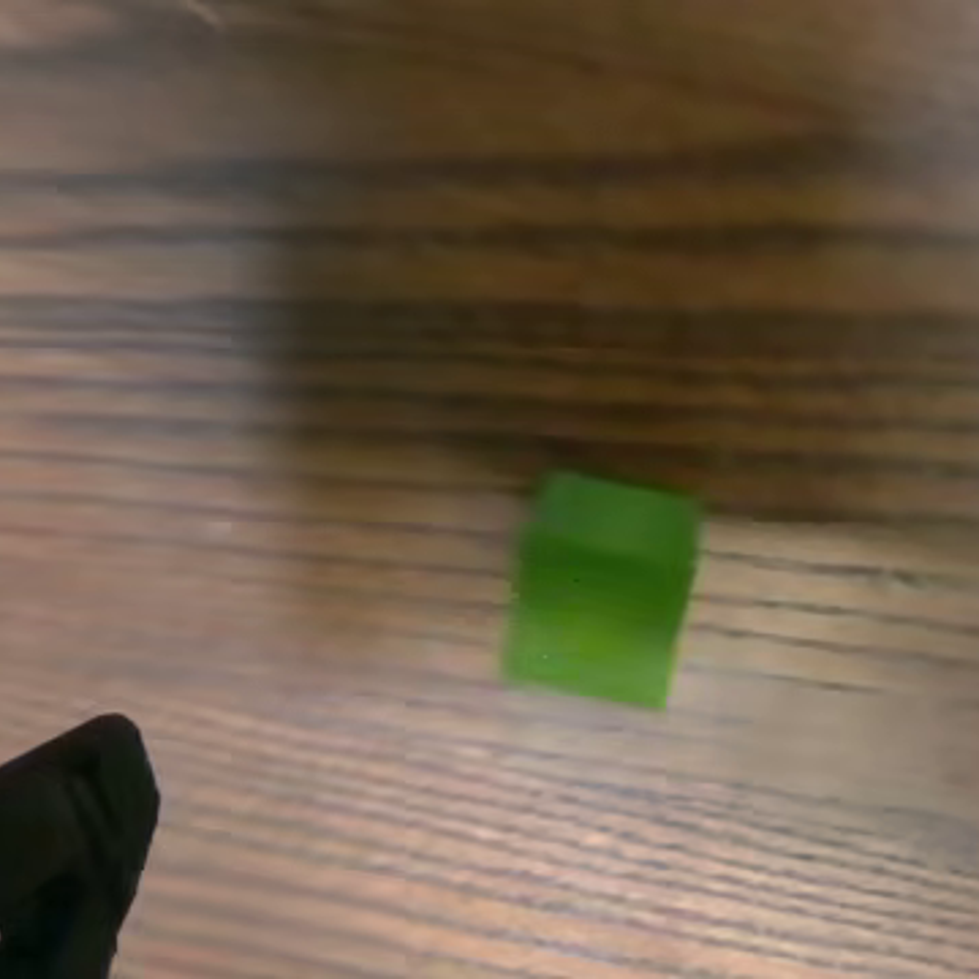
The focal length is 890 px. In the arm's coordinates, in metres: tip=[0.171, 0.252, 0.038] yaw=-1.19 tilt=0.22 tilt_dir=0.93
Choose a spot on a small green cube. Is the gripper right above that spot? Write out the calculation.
Small green cube: at (605, 591)
Going straight down, the gripper lands at: (606, 641)
Gap right in the picture ≈ 0.000 m
Gap up in the picture ≈ 0.008 m
Picture right, in the arm's axes = (cos(yaw), sin(yaw)) = (cos(-1.19), sin(-1.19)) = (0.372, -0.928)
Picture up, in the arm's axes = (-sin(yaw), cos(yaw)) = (0.928, 0.372)
Move = gap right × picture right + gap up × picture up = 0.000 × (0.372, -0.928) + 0.008 × (0.928, 0.372) = (0.007, 0.003) m
Goal = tip + move = (0.171, 0.252) + (0.007, 0.003) = (0.178, 0.255) m
Distance to move = √(0.007² + 0.003²) = 0.008 m
Lined up (within 0.02 m)? 0.008 < 0.02, so yes
